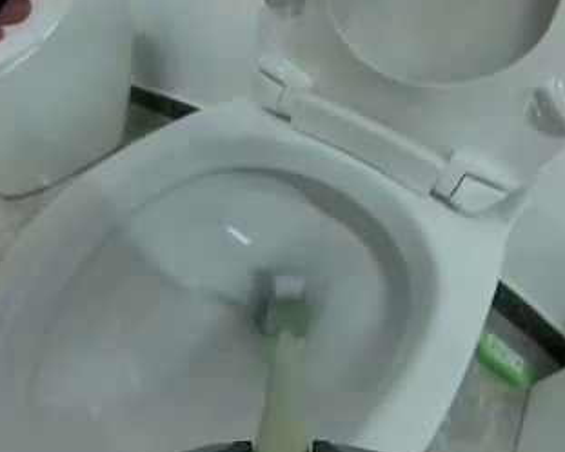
So which is further, the bowl at x=460, y=276 or the spot at x=289, y=158?
Answer:
The spot at x=289, y=158.
Distance from camera to the spot at x=451, y=171: does it exceed 57 centimeters?
Answer:
No.
Let me know the depth of the spot at x=275, y=211. Use cm.
Answer:
Approx. 40 centimeters.
Is distance camera to the spot at x=522, y=289 smaller than 100 centimeters?
Answer:
Yes.
Find the depth of the spot at x=131, y=142. Use cm.
Answer:
Approx. 99 centimeters.
what is distance of the spot at x=422, y=431 to the camera
Use cm.
Answer:
Approx. 12 centimeters.
